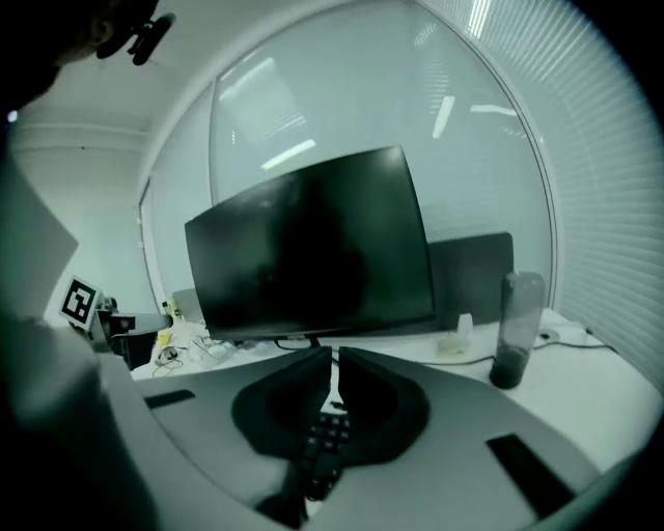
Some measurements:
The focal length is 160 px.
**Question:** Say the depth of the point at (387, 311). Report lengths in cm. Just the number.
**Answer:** 29.1

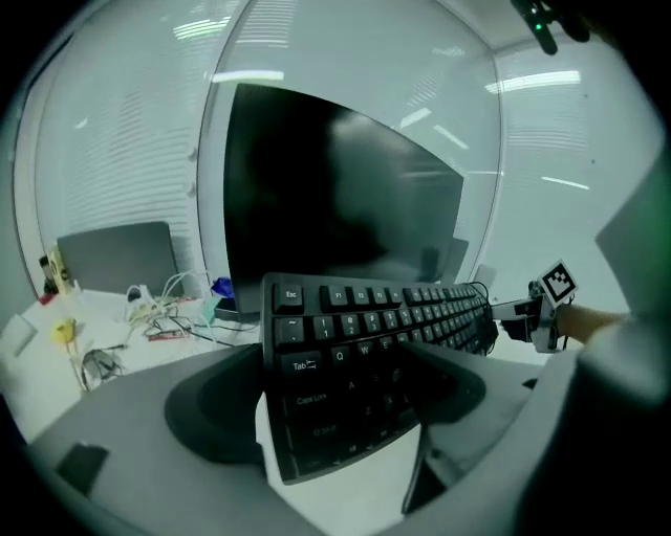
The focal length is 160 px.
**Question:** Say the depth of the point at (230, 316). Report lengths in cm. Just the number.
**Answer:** 31.4

